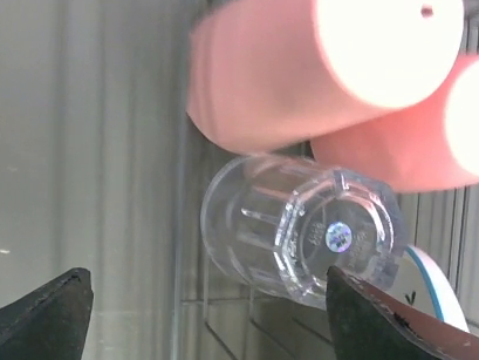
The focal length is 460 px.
1. Would shoving the pink cup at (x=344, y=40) leftward bring it closer to the middle of the picture?
Options: yes | no
yes
2. Sliding the pink cup straight sideways out of the frame, which way is the shorter trip, left or right?
Options: right | left
right
